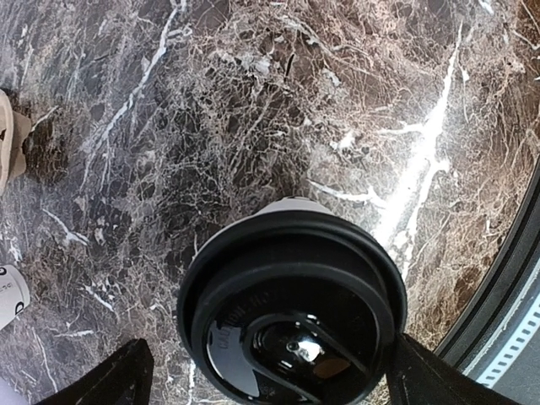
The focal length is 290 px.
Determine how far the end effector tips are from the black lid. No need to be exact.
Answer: 26 millimetres
